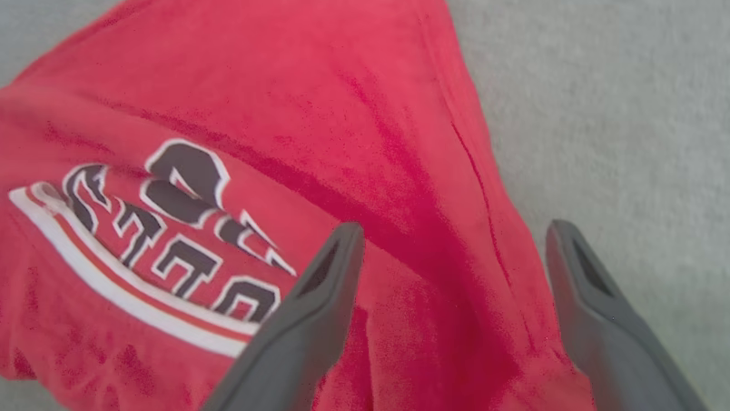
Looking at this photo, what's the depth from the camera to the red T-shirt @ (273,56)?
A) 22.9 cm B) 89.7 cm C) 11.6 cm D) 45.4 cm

A

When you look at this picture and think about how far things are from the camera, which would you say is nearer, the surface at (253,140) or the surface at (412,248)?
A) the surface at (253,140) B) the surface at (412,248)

B

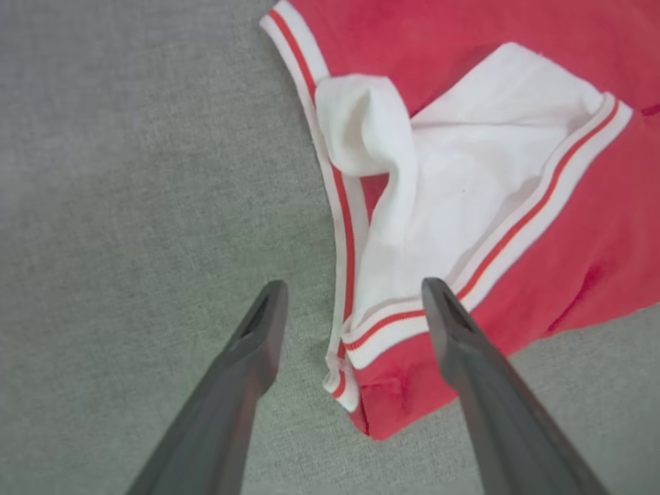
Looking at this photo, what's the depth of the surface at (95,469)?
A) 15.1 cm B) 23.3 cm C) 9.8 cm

A

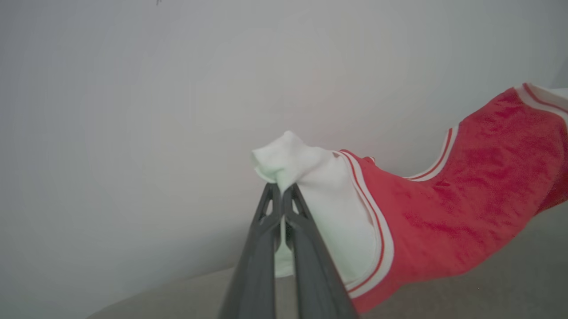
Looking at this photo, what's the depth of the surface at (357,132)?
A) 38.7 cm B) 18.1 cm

A

